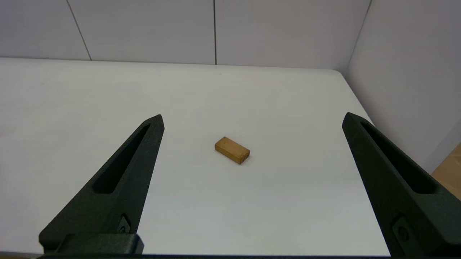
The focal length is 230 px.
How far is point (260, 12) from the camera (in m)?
0.603
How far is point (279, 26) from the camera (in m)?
0.623
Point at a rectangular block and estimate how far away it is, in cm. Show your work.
Position in the image: (228, 148)
Edge pixels: (217, 142), (246, 158)
Apparent size = sqrt((246 - 217)^2 + (158 - 142)^2) = 33 px
Physical size ≈ 6.4 cm
Depth = focal length * physical size / apparent size = 230 * 6.4 / 33 = 44.6 cm
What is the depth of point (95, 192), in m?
0.076
